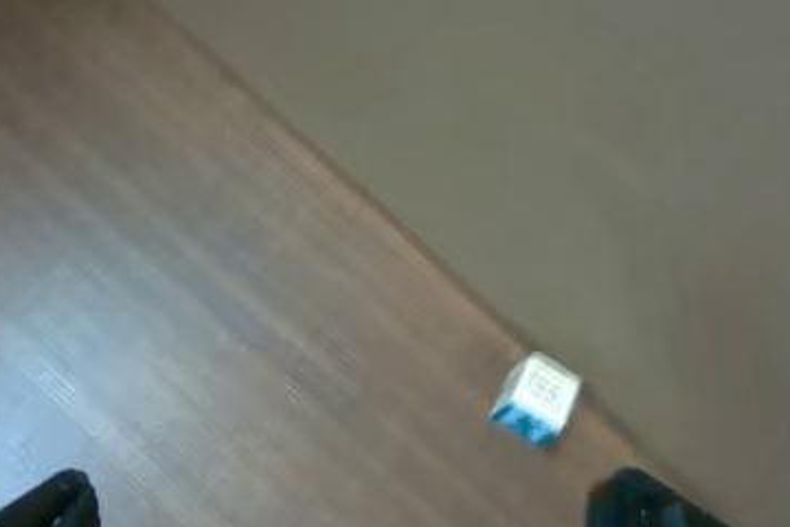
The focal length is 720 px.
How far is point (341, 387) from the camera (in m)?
0.377
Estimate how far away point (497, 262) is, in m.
0.390
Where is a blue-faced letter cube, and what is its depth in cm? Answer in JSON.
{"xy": [536, 398], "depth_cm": 36.7}
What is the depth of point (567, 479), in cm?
38.1
